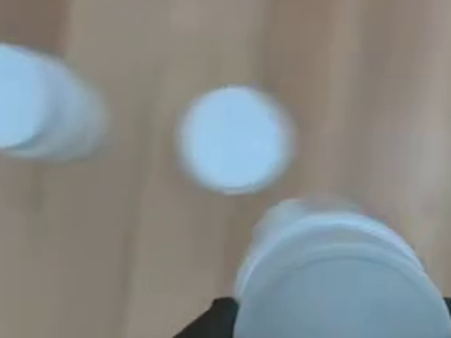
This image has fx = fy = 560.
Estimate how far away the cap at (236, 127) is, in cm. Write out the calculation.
Physical size: about 3.7 cm
Opposite edges: (236, 87), (236, 193)
Size in pixels = 193 - 87 = 106 px
Distance = focal length * physical size / size in pixels = 560 * 3.7 / 106 = 19.5 cm
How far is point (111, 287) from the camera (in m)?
0.265
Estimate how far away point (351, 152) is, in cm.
26.6
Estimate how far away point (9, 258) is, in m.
0.262
